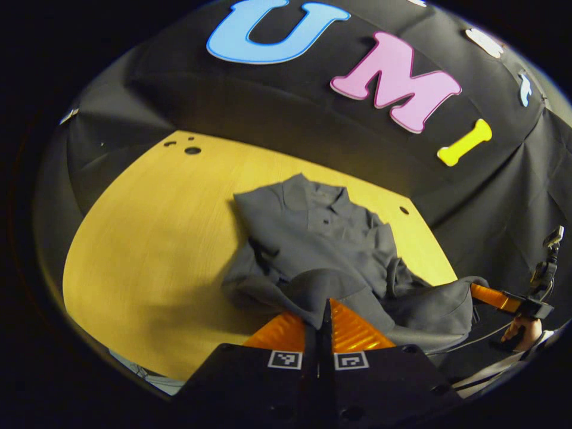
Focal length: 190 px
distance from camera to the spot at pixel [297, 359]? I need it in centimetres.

6.1 cm.

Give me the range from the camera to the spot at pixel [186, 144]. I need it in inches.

21.4 in.

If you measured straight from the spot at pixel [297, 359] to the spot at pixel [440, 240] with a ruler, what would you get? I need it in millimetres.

905 mm.

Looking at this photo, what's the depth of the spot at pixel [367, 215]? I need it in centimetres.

53.2 cm.

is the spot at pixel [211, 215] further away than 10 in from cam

Yes.

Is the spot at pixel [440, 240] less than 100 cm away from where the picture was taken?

Yes.

